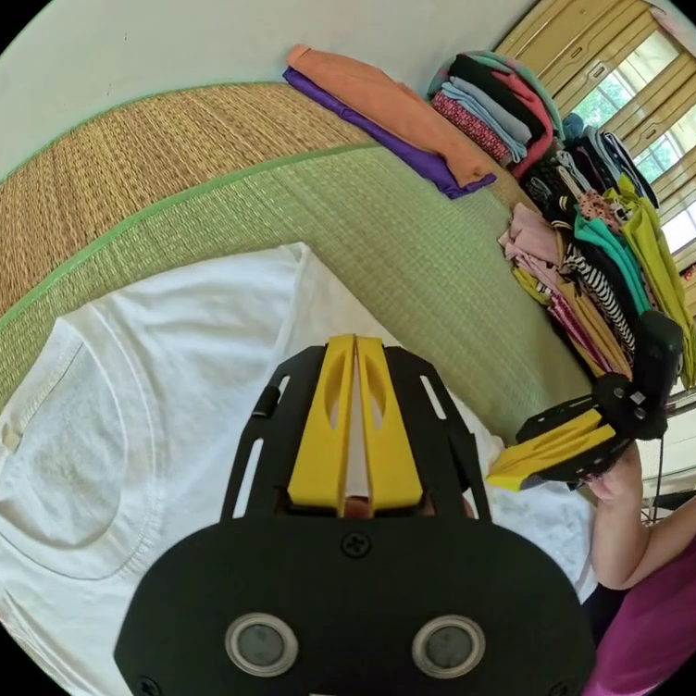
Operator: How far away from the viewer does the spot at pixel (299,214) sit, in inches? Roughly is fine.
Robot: Maybe 10 in.
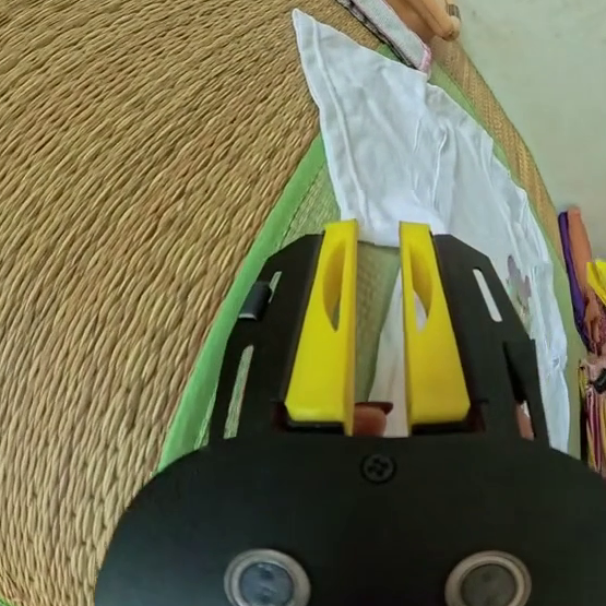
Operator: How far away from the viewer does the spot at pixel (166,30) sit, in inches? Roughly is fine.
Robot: Maybe 6 in.
